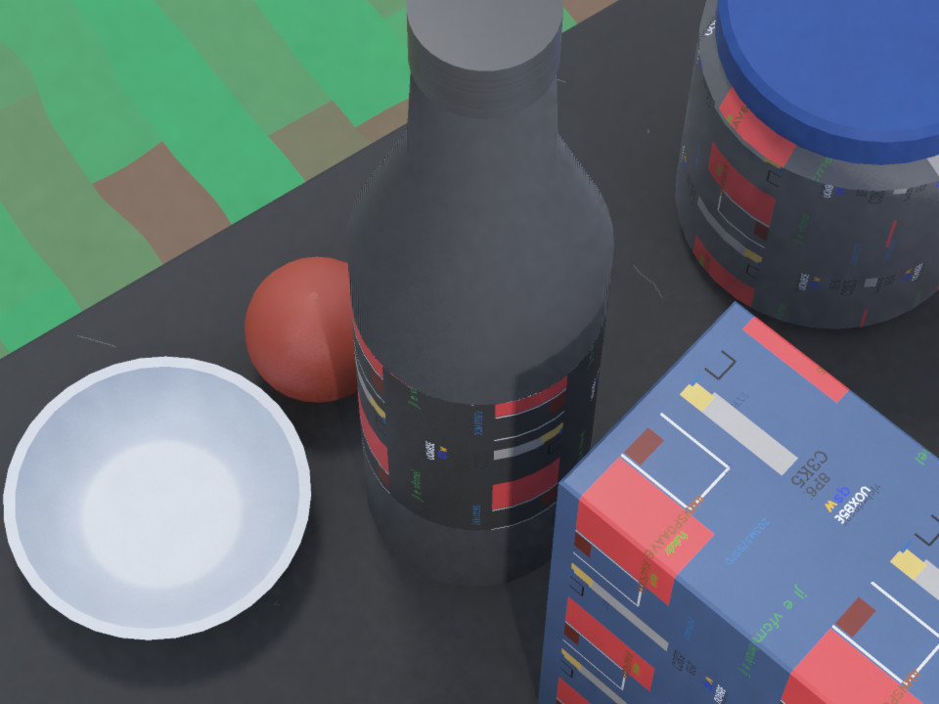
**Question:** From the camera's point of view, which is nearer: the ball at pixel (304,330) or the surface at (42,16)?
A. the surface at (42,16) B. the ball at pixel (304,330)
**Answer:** B. the ball at pixel (304,330)

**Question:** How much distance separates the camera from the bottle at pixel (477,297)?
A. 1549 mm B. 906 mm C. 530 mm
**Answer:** C. 530 mm

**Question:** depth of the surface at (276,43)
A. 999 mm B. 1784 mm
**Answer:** B. 1784 mm

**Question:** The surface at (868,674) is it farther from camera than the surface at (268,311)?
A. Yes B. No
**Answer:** B. No

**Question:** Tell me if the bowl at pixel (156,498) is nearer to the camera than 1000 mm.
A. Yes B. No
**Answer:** A. Yes

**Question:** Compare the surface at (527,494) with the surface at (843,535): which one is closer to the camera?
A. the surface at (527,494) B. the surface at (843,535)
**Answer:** B. the surface at (843,535)

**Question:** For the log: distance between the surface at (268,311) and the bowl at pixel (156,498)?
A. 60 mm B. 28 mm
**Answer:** A. 60 mm

